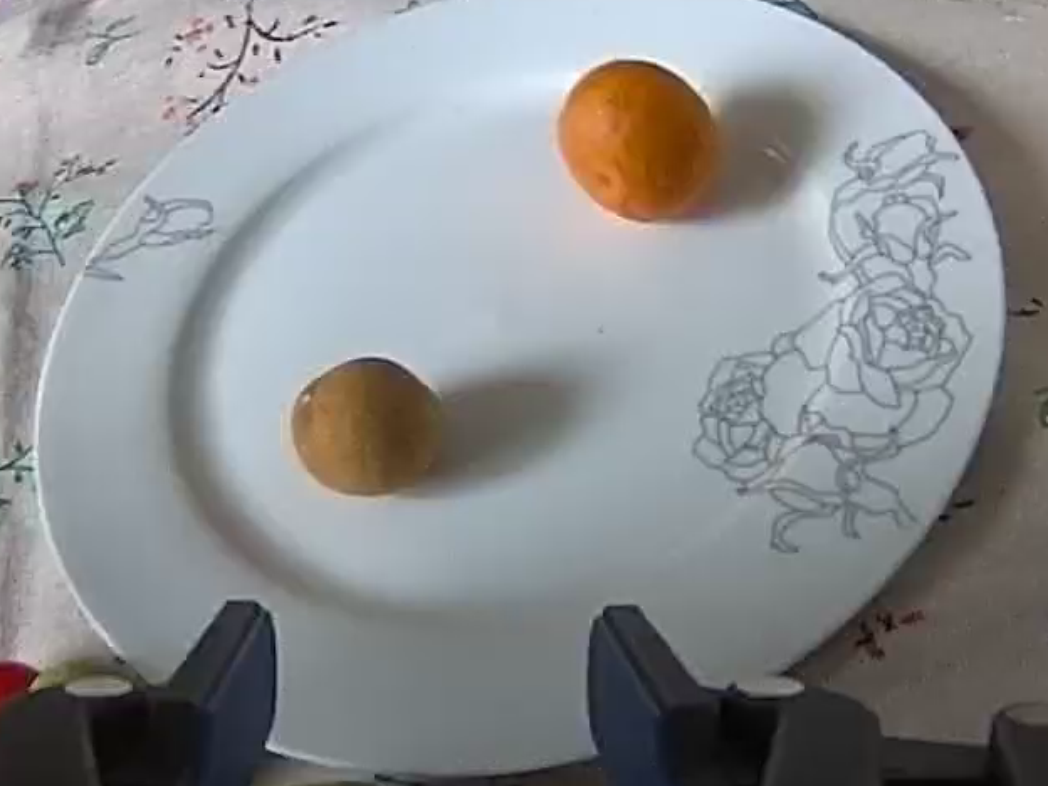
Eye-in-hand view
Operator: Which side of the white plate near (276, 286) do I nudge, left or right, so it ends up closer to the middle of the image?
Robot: left
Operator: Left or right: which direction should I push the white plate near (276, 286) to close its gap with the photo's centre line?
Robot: right
